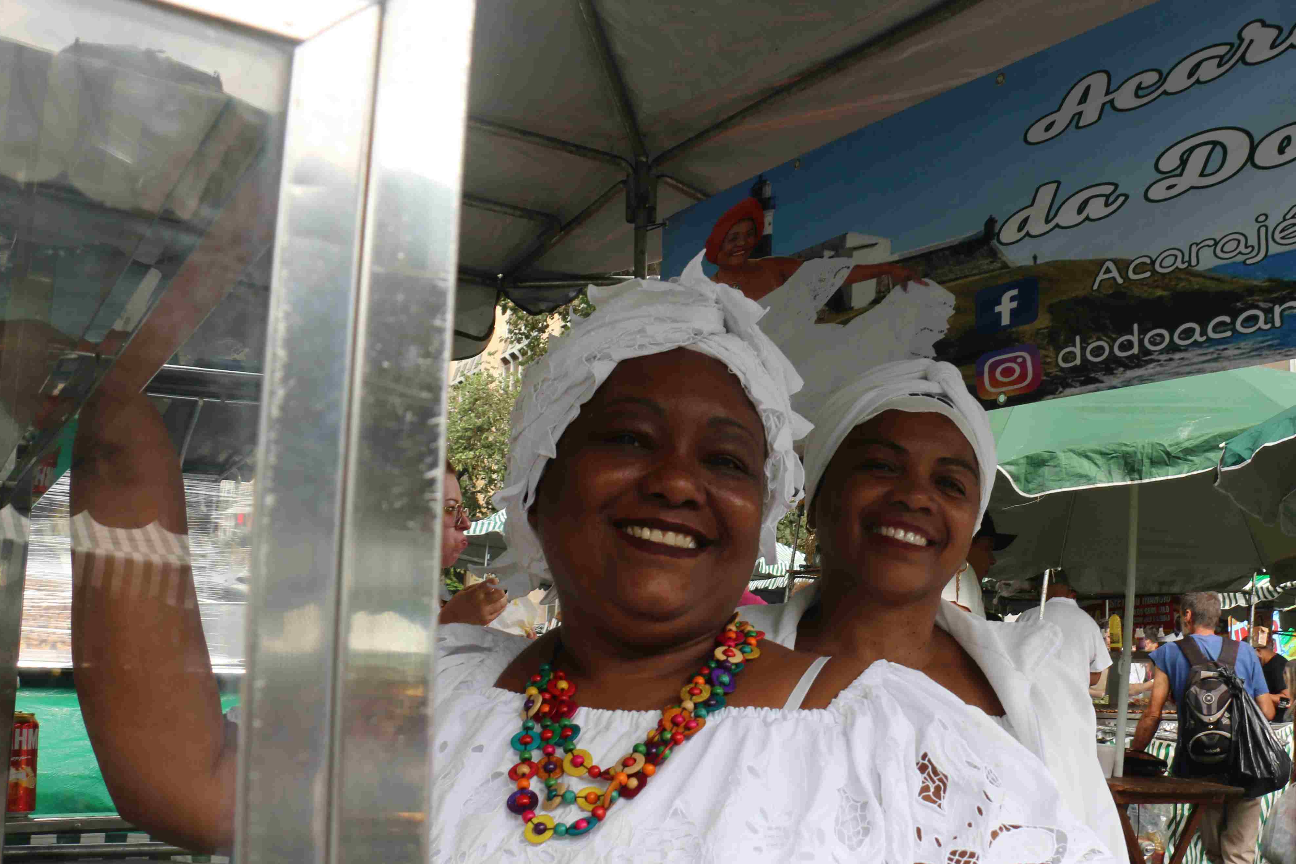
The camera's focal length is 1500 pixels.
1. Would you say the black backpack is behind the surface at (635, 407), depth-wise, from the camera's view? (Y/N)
Y.
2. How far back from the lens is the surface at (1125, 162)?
~7.4 feet.
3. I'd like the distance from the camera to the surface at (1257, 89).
~7.0 feet.
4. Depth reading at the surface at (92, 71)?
~3.8 feet.
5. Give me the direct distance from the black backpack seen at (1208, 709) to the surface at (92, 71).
~13.4 feet.
